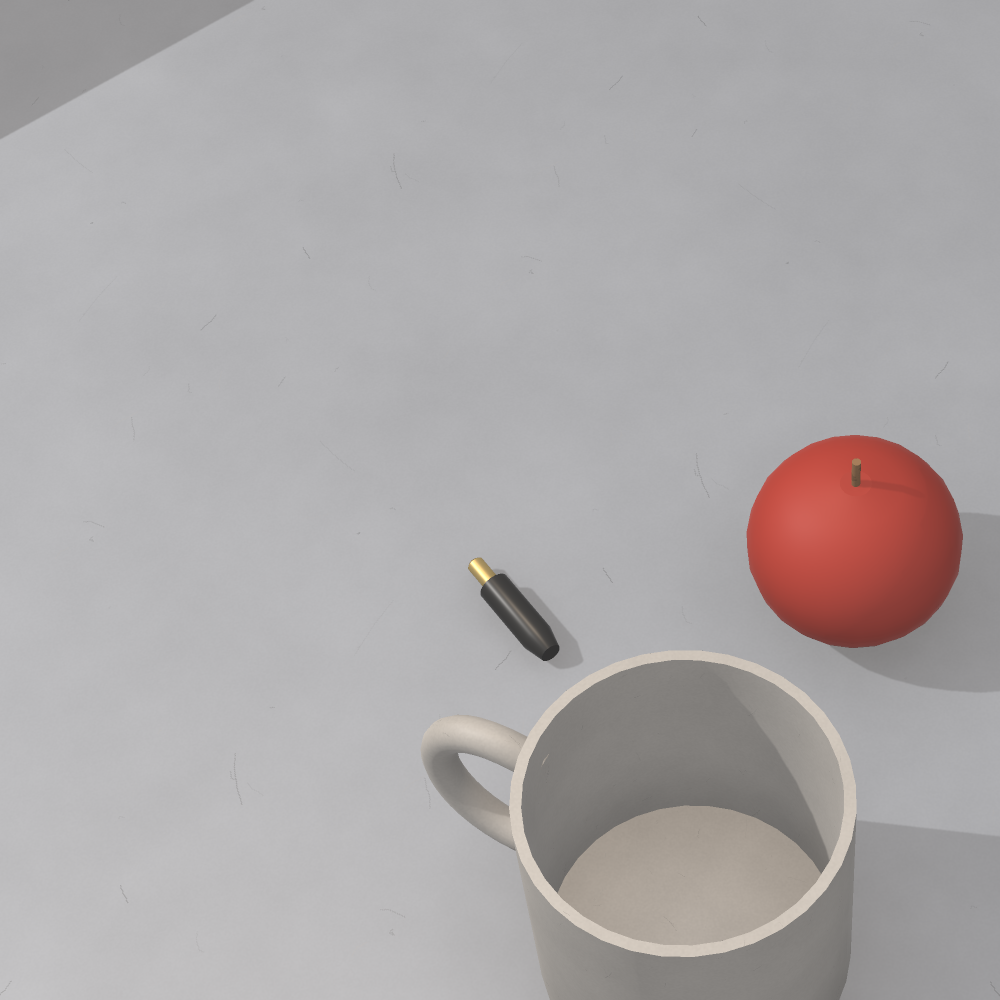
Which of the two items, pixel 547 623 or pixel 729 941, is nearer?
pixel 729 941

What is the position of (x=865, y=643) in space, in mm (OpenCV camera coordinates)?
(105, 41, 674)

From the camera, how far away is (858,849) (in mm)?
657

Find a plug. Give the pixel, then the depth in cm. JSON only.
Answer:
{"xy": [515, 611], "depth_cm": 70.4}

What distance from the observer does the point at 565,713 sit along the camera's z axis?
0.601 metres

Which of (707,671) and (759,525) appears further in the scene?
(759,525)

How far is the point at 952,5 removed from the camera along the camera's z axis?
85.0 cm

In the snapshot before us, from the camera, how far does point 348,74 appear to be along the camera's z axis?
86.2cm

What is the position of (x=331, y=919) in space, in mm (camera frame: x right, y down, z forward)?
(-47, 118, 661)

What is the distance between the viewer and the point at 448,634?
0.713 metres

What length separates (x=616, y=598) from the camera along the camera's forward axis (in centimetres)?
71.5

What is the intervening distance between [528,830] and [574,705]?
0.111 feet

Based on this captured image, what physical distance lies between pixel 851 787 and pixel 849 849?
0.052 ft

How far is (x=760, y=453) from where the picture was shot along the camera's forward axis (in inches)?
29.18

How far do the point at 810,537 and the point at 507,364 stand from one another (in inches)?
6.04

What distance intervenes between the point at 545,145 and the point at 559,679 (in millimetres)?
221

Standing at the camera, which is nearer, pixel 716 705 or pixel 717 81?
pixel 716 705

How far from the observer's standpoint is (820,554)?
65.6 centimetres
